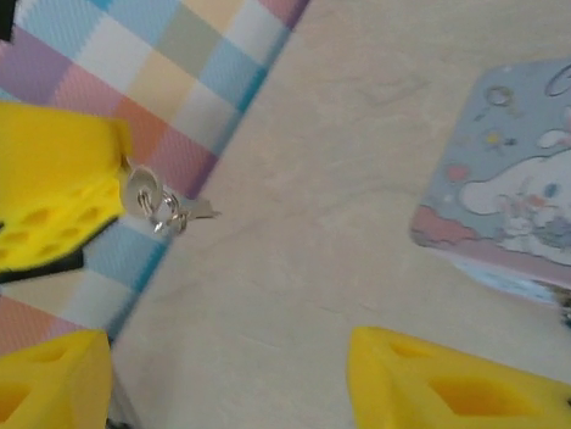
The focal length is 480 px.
The side of the gripper that the pale-blue cartoon tin at (530, 183) is on is the right.
The vertical component of the small silvery key at (162, 202)'s offset from the gripper axis, in the wrist image, is 0.4 inches up.
To be level with the small silvery key at (162, 202), the gripper must still advance 1.7 inches.
